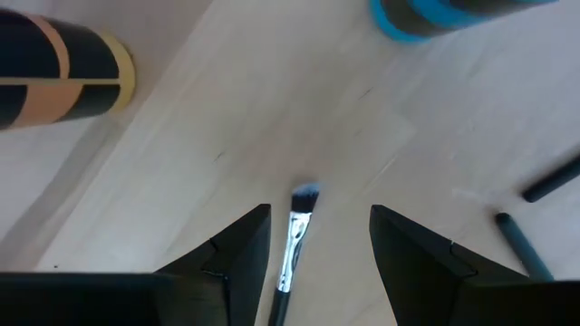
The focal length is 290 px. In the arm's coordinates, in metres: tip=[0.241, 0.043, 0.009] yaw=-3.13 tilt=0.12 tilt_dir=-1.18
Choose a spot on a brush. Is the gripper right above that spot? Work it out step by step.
Brush: at (294, 237)
Going straight down, the gripper lands at: (318, 198)
Gap right in the image ≈ -0.010 m
Gap up in the image ≈ -0.019 m
Image right, in the arm's axes = (cos(yaw), sin(yaw)) = (cos(-3.13), sin(-3.13)) = (-1.000, -0.012)
Image up, in the arm's axes = (-sin(yaw), cos(yaw)) = (0.012, -1.000)
Move = gap right * image right + gap up * image up = -0.010 * (-1.000, -0.012) + (-0.019) * (0.012, -1.000) = (0.010, 0.019) m
Goal = tip + move = (0.241, 0.043) + (0.010, 0.019) = (0.251, 0.062) m
Distance to move = sqrt(0.010^2 + 0.019^2) = 0.021 m
Lined up (within 0.02 m)? 0.021 >= 0.02, so no
